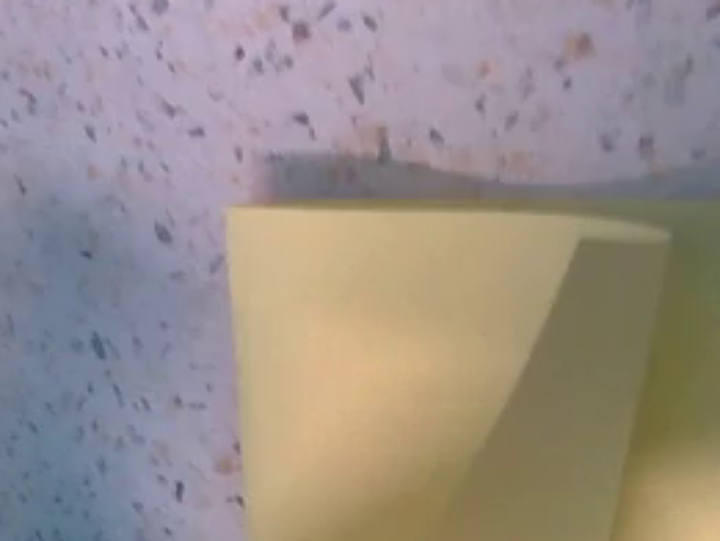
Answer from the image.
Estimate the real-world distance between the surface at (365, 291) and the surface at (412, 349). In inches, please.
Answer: ~0.4 in
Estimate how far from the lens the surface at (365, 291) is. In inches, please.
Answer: About 5.7 in from the camera.
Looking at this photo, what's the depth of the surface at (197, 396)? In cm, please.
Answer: Roughly 17.0 cm from the viewpoint.
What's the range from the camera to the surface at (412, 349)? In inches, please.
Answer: Close to 5.5 in.
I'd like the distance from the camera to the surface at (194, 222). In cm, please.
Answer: Roughly 16.7 cm from the viewpoint.
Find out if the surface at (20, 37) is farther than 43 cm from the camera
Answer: No.
